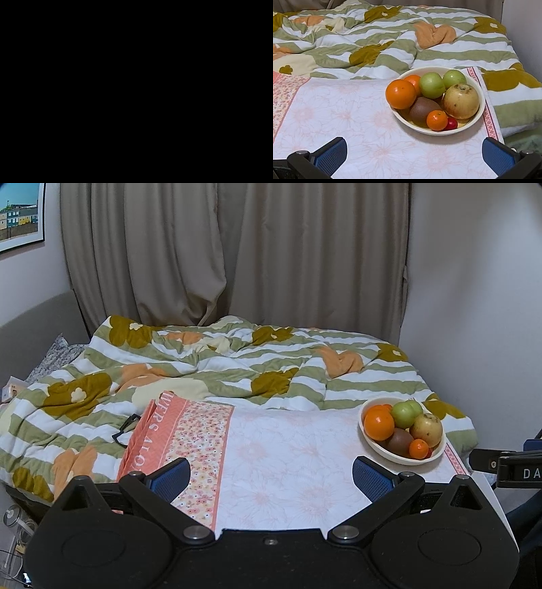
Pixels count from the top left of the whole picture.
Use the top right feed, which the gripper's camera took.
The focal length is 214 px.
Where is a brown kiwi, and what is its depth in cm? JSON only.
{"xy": [424, 109], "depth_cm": 39.9}
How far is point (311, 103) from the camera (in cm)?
47.0
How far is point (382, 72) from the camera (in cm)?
78.2
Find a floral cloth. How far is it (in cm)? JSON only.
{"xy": [353, 119], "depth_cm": 43.6}
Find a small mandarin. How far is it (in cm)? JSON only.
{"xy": [436, 119], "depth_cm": 36.4}
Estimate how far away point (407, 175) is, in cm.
34.3
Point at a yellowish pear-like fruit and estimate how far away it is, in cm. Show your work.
Position in the image: (461, 101)
Edges: (445, 93), (478, 109)
Size in pixels = sqrt((478 - 445)**2 + (109 - 93)**2) = 37 px
Physical size ~ 7.2 cm
Depth = focal length * physical size / size in pixels = 214 * 7.2 / 37 = 41.6 cm
